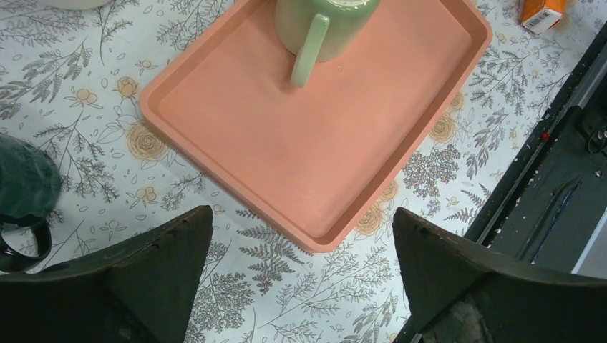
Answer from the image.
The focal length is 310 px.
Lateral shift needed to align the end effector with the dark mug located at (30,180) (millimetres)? 209 millimetres to the left
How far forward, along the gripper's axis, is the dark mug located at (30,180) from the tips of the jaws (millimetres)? around 65 millimetres
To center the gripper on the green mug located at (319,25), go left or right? right
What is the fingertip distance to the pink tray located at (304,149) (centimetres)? around 17.2 centimetres
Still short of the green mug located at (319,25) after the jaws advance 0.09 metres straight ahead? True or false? true
